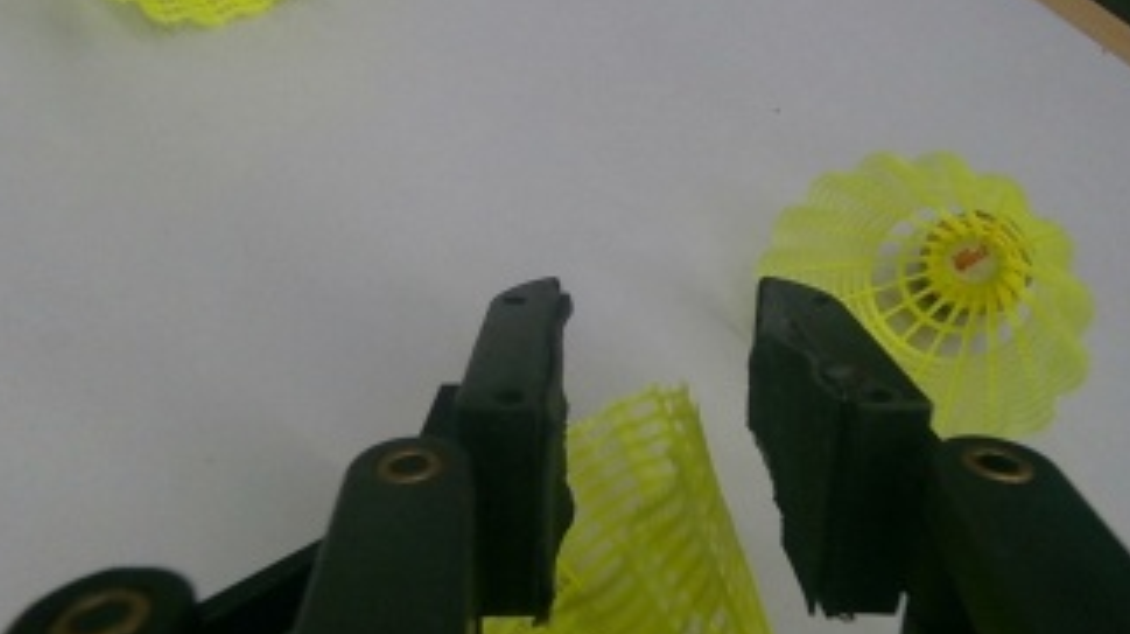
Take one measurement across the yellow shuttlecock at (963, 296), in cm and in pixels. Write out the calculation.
Real size ≈ 5.9 cm
Edges: (830, 176), (1064, 387)
Apparent size = √((1064 - 830)² + (387 - 176)²) = 315 px
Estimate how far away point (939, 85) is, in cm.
26.4
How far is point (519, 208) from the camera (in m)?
0.176
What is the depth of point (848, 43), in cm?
25.9
